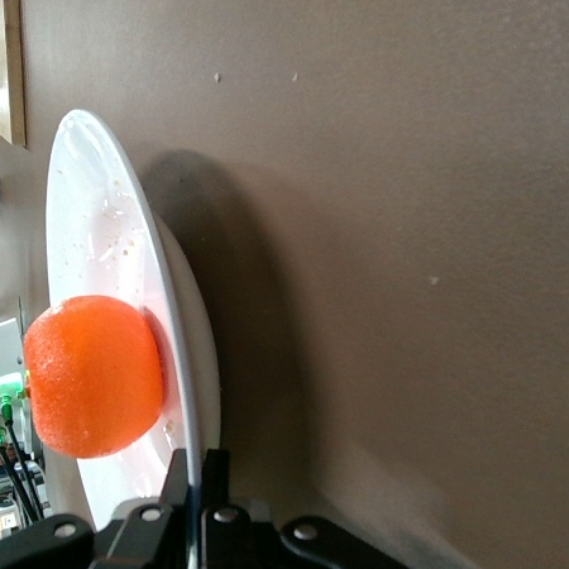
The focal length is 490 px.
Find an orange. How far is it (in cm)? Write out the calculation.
Pixel: (90, 348)
Endpoints: (84, 296), (104, 454)
Apparent span = sqrt((104 - 84)^2 + (454 - 296)^2) = 159 px
Real span ≈ 6.6 cm
Distance = focal length * real span / apparent span = 490 * 6.6 / 159 = 20.3 cm
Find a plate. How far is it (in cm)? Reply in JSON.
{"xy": [110, 249], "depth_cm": 26.1}
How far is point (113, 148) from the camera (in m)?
0.170
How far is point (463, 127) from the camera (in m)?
0.095
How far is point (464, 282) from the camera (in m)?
0.098
